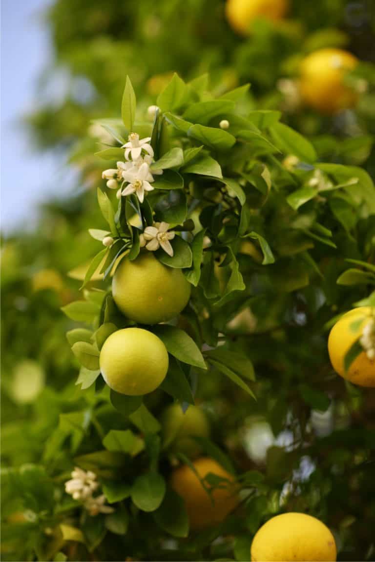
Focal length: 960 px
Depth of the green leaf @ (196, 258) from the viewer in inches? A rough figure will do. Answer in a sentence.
I'd estimate 32 in.
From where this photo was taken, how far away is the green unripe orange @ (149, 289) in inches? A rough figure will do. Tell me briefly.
Around 31 in.
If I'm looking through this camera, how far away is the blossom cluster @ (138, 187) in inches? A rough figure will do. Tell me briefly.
Maybe 31 in.
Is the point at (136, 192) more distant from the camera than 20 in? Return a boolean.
true
